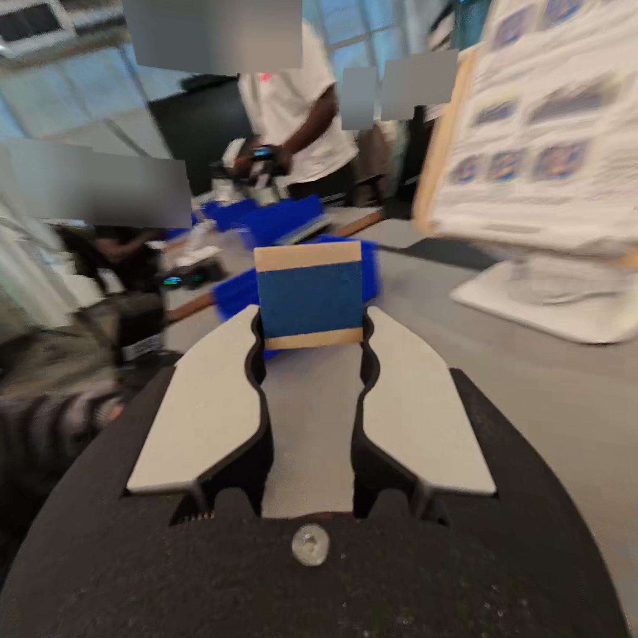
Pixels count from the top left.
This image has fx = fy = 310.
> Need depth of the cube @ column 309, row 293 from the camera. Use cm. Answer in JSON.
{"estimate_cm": 11.9}
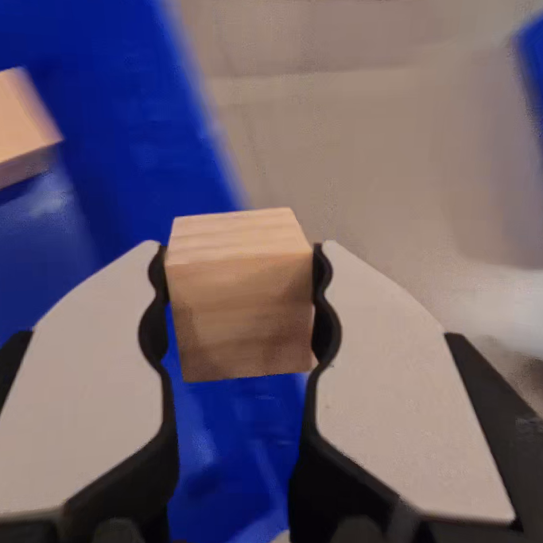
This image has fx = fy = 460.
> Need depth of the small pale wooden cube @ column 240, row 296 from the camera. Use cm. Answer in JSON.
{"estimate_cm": 12.2}
